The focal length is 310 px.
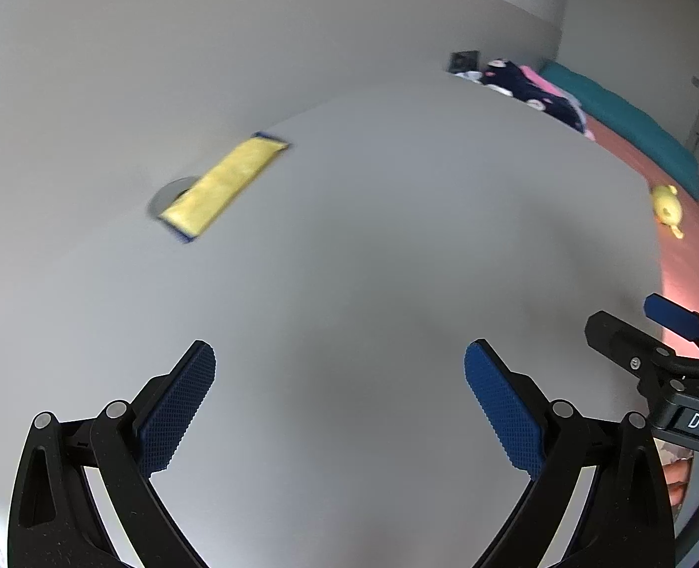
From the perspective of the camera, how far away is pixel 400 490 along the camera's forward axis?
5.41 inches

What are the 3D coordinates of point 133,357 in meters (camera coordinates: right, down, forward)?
(-0.146, 0.052, 0.166)

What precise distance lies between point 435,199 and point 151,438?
27.8 cm

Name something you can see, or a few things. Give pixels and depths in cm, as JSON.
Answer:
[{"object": "plain grey tabletop", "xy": [389, 247], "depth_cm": 23.3}]

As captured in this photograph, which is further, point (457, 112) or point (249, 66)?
point (457, 112)

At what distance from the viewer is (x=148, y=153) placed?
223 mm

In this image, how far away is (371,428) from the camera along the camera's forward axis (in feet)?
0.519

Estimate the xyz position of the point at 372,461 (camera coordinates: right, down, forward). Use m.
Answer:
(0.014, 0.097, 0.147)

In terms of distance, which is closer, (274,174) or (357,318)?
(357,318)

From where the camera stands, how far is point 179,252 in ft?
0.721

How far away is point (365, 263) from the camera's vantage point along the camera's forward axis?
0.730 feet

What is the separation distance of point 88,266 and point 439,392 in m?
0.305

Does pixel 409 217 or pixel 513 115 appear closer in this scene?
pixel 409 217

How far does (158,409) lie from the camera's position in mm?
68

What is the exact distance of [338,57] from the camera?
325 mm

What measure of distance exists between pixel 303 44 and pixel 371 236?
25.3 centimetres

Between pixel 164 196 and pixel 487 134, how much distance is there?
417mm

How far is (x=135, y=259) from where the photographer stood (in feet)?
0.690
